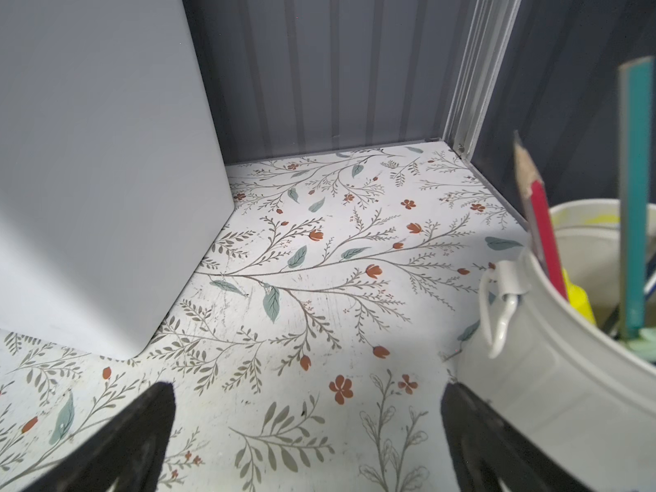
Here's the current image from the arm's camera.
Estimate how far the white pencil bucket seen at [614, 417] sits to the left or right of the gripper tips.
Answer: 4 inches right
